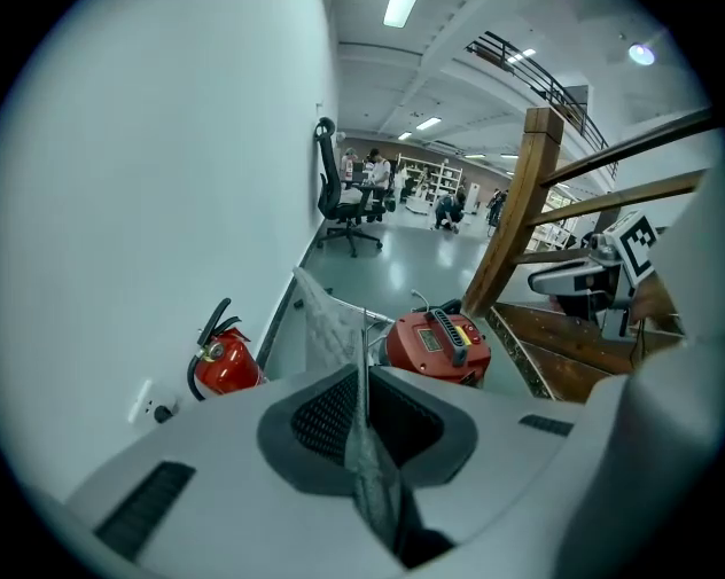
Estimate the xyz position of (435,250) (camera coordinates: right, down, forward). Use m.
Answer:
(0.905, -0.482, 2.027)

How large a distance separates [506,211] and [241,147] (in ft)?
3.990

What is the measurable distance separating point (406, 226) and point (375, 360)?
2706mm

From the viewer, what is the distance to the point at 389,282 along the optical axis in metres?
1.328

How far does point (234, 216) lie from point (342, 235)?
1.333m

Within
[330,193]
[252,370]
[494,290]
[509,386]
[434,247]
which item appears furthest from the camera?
[434,247]

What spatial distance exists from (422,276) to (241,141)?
146.3cm

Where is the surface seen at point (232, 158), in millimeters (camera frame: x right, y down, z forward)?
(-378, -378, 354)

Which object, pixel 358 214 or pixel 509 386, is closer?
pixel 509 386

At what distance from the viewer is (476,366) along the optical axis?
328 millimetres

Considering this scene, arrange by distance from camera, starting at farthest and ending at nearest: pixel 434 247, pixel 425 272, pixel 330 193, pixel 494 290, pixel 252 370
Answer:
1. pixel 434 247
2. pixel 425 272
3. pixel 330 193
4. pixel 494 290
5. pixel 252 370

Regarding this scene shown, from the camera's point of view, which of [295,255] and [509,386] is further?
[295,255]

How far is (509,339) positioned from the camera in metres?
0.849

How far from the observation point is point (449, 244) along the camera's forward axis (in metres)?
2.314

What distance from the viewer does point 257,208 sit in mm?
561

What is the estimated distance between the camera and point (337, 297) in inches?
43.86

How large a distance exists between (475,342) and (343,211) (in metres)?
1.367

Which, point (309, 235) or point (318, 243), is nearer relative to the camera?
point (309, 235)

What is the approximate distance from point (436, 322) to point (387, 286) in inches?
35.50

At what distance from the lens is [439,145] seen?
3.897 meters

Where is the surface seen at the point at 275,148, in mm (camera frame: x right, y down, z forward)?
(-386, -628, 590)

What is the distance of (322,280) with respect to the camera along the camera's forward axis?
4.082 feet

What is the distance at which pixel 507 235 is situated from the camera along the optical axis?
0.754 m
